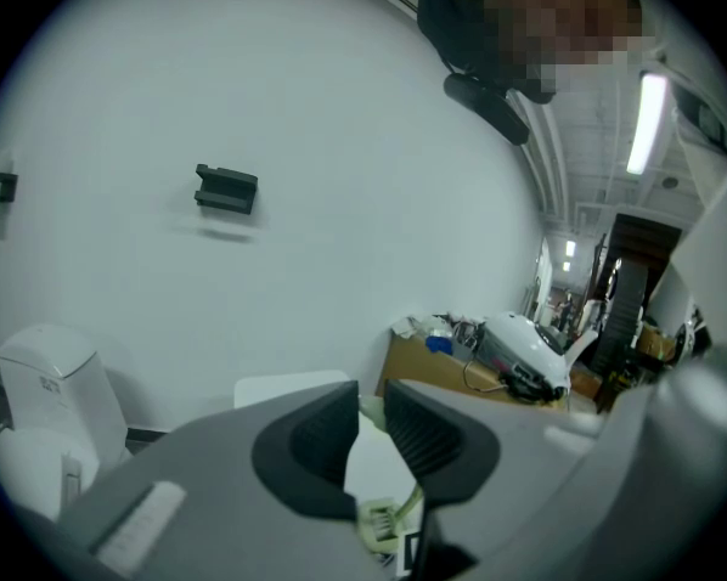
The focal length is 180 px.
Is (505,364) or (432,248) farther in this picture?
(432,248)

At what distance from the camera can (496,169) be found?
3.872 ft

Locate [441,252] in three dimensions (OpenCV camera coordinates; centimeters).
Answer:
(45.4, -22.4, 99.7)

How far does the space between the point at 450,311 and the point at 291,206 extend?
1.108 metres

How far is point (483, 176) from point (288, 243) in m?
1.418

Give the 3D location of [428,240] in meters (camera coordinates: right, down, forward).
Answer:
(0.344, -0.269, 0.916)

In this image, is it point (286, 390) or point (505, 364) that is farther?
point (505, 364)

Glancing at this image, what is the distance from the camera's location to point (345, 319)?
31.38 inches

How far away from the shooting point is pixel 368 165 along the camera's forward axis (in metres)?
0.657

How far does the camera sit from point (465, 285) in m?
1.222

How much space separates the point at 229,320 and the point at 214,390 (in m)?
0.329

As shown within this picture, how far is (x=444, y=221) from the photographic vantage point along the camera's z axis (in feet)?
3.107

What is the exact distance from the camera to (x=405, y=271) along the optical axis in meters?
0.894

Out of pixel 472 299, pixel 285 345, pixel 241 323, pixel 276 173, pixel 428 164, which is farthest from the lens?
pixel 472 299

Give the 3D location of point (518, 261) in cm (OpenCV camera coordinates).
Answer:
(197.4, -37.2, 189.3)

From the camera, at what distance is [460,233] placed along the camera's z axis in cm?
105.2

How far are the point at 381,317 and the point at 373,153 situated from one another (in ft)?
2.446

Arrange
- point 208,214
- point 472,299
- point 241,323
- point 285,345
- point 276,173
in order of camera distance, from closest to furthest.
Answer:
1. point 208,214
2. point 276,173
3. point 241,323
4. point 285,345
5. point 472,299

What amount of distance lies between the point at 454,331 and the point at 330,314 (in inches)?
22.48

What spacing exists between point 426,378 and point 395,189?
0.863 metres

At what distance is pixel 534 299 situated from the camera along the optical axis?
8.892ft

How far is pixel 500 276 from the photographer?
1593 millimetres

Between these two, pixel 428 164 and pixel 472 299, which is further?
pixel 472 299
